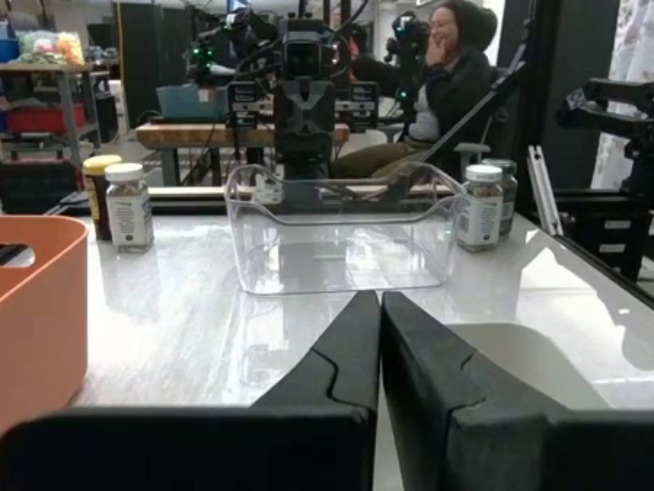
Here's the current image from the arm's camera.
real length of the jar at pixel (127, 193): 11 centimetres
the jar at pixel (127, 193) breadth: 5 centimetres
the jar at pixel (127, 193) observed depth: 58 centimetres
